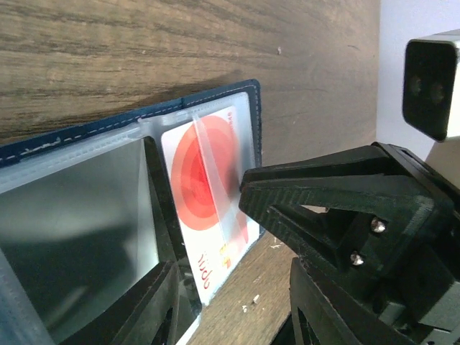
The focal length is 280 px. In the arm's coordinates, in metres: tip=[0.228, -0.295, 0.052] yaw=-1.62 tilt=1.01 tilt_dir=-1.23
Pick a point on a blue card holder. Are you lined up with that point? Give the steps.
Blue card holder: pixel (85, 188)
Where the gripper would land if it went straight down: (161, 255)
Error right in the picture ≈ -0.029 m
Error up in the picture ≈ 0.032 m
Picture right, in the arm's axes = (cos(yaw), sin(yaw)) = (cos(-1.62), sin(-1.62)) = (-0.049, -0.999)
Picture up, in the arm's axes = (-sin(yaw), cos(yaw)) = (0.999, -0.049)
Move = error right × picture right + error up × picture up = -0.029 × (-0.049, -0.999) + 0.032 × (0.999, -0.049) = (0.033, 0.027) m
New position = tip + move = (0.228, -0.295) + (0.033, 0.027) = (0.261, -0.268) m
Length of the move = √(0.033² + 0.027²) = 0.043 m
Lined up (within 0.02 m)? 0.043 ≥ 0.02, so no
